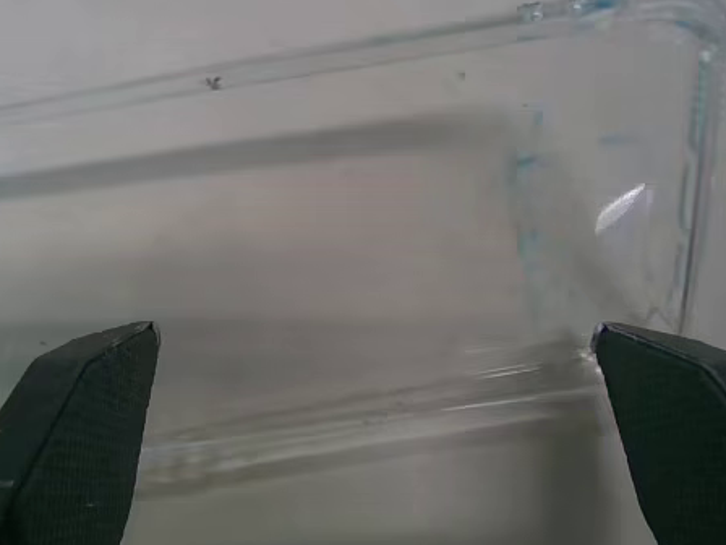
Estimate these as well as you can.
camera depth of point column 120, row 411 (cm) ... 8.2
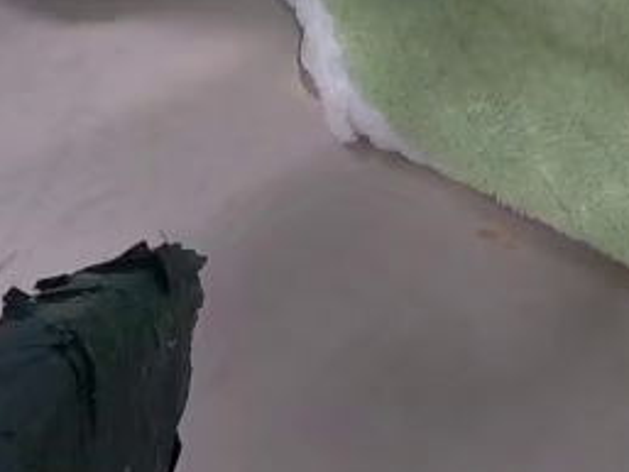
camera depth of point column 47, row 458 (cm) ... 6.8
